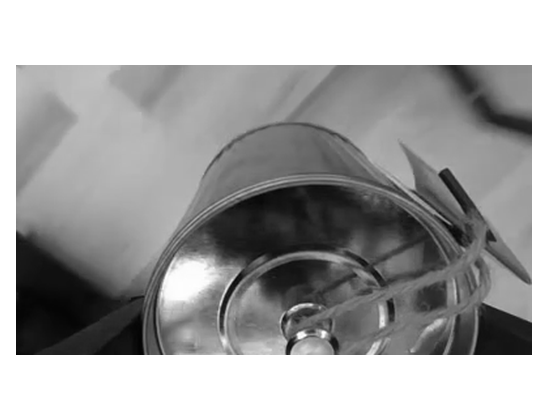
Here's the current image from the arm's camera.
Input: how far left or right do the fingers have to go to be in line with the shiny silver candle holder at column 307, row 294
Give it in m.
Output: From here, 0.002 metres left.
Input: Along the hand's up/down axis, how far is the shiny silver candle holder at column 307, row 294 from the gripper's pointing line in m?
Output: A correction of 0.015 metres up.
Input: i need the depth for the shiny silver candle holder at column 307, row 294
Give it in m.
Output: Roughly 0.089 metres.
